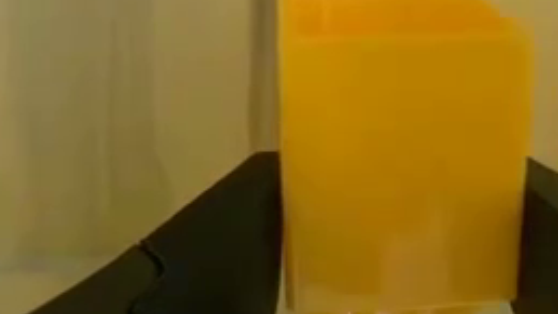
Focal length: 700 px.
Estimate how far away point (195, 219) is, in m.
0.080
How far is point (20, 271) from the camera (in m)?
0.150
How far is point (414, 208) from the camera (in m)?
0.087
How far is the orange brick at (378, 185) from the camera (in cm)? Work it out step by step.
True size ~ 3.0 cm
Edge pixels: (282, 185), (524, 185)
Size in pixels = 524 - 282 = 242 px
Depth = focal length * true size / size in pixels = 700 * 3.0 / 242 = 8.7 cm
